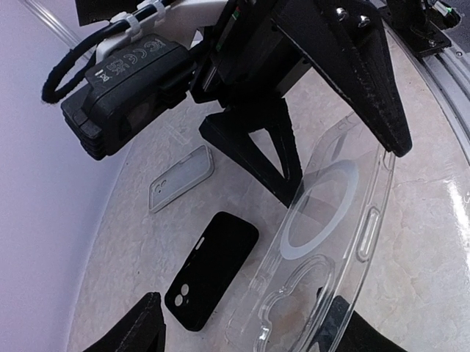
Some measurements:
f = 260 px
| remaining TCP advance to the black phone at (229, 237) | 7 inches |
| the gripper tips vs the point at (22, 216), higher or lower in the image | lower |
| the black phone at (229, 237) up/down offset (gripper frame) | 5 inches down |
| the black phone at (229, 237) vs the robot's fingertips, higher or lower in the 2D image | higher |
